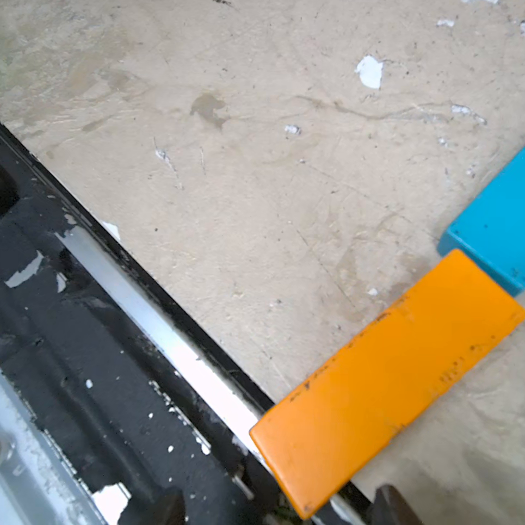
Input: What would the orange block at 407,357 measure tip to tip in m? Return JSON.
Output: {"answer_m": 0.086}
